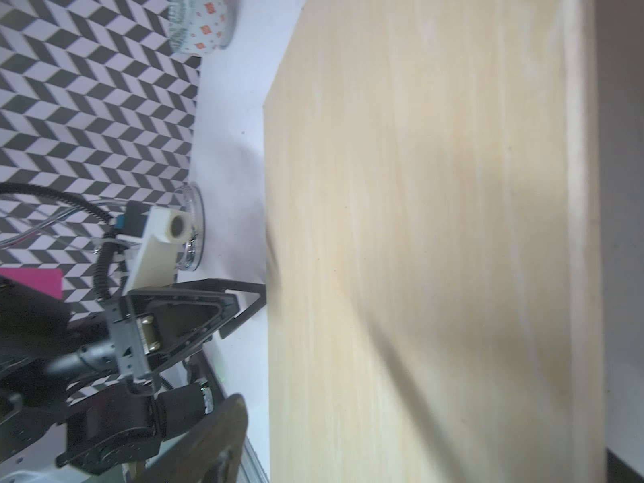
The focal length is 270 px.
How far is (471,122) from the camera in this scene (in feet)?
0.255

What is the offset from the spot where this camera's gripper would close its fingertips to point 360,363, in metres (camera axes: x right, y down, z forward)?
(0.004, 0.005, 0.042)

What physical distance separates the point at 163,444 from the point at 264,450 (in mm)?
175

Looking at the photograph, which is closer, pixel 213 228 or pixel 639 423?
pixel 639 423

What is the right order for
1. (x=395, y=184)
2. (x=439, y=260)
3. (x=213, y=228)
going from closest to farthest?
(x=439, y=260), (x=395, y=184), (x=213, y=228)

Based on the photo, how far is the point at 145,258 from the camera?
269mm

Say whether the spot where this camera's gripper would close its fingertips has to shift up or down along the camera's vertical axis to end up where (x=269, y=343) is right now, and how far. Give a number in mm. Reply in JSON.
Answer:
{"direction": "down", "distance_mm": 44}

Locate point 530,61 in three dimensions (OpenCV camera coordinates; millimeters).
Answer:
(50, -41, 61)

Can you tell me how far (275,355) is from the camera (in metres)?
0.258

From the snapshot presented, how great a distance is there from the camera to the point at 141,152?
55.4cm

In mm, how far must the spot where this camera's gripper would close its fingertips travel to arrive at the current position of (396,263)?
51

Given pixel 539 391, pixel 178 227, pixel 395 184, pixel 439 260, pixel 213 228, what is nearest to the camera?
pixel 539 391

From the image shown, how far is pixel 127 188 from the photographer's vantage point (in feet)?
1.852

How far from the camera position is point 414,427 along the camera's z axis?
9.8 cm

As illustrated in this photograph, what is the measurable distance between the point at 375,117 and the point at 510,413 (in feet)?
0.376

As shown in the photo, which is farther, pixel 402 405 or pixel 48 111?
pixel 48 111

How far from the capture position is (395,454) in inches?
4.30

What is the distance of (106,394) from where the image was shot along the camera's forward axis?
37.1 centimetres

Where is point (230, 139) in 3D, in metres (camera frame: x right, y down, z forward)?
(-0.126, -0.136, 0.406)

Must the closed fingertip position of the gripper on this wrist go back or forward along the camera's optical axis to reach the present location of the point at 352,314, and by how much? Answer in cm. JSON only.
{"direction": "forward", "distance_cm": 4.9}

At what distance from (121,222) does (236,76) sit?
243 mm

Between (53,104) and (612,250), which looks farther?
(53,104)

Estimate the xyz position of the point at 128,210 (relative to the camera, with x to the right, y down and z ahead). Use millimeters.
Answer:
(-184, -28, 285)

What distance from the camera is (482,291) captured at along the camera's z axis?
0.075m

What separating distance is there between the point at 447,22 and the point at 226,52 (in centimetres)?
43.6

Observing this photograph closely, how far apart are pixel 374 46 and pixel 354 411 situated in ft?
0.551

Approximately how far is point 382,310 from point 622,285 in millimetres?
100
